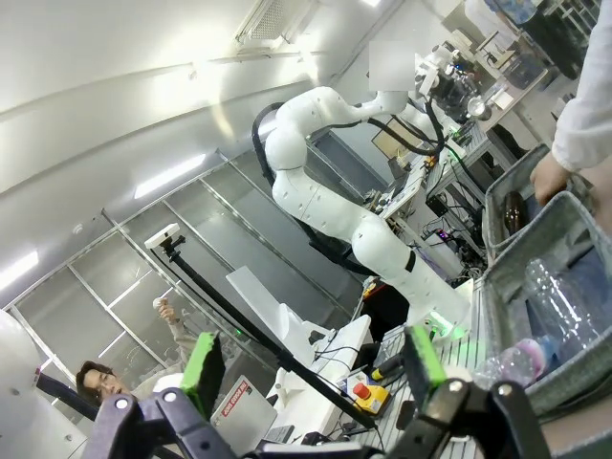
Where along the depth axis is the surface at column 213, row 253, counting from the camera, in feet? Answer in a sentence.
Its depth is about 11.0 ft.
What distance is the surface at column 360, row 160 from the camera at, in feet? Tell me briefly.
Looks like 18.9 ft.
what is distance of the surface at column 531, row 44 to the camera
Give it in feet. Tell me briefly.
11.2 ft from the camera.
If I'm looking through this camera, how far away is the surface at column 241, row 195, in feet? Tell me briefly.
Somewhere near 13.2 ft.
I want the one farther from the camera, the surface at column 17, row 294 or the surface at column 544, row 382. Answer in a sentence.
The surface at column 17, row 294, it's more distant.
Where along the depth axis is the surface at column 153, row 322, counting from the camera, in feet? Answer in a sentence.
I'd estimate 8.8 ft.
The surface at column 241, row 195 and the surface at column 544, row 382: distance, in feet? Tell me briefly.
Roughly 12.9 ft.
